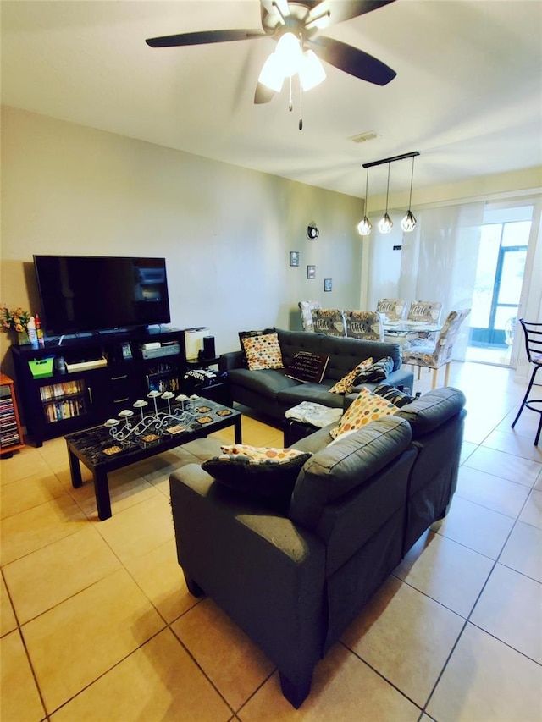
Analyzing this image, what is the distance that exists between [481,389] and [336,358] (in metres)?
2.25

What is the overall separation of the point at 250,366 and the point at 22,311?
6.98 feet

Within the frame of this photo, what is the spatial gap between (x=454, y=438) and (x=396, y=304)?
4031 mm

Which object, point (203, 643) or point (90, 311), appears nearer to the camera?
point (203, 643)

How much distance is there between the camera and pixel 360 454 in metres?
1.24

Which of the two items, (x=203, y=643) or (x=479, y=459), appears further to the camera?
(x=479, y=459)

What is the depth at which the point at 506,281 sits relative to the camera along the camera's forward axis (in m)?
6.32

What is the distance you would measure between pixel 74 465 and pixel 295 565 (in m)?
1.97

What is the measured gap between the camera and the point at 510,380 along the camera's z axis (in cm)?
482

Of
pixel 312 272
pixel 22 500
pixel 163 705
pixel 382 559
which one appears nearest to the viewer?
pixel 163 705

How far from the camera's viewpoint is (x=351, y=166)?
445cm

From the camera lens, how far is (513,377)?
16.2 feet

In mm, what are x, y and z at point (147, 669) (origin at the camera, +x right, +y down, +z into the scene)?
(-469, 1178, 1324)

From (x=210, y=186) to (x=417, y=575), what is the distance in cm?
417

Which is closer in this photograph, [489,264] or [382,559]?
[382,559]

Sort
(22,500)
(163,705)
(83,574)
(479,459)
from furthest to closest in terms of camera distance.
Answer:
(479,459) → (22,500) → (83,574) → (163,705)

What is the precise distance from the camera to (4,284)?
291cm

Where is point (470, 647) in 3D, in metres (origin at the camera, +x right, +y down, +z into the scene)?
(0.80, 1.15, 1.39)

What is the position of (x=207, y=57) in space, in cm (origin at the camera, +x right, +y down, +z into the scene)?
(-39, -186, 213)

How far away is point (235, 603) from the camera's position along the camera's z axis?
1.33 metres

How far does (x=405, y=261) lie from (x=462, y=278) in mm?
1019

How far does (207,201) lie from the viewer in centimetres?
409

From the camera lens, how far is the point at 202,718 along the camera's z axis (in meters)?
1.17
